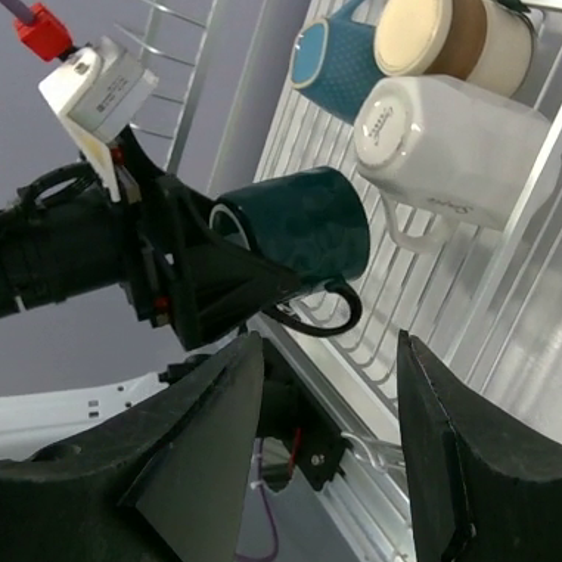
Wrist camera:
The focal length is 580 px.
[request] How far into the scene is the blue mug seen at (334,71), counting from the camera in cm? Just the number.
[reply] 40.2
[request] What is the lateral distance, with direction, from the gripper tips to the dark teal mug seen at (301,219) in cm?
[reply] 2.7 to the left
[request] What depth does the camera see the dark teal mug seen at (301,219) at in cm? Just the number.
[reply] 39.1
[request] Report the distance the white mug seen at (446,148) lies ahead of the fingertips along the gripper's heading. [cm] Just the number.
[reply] 16.9
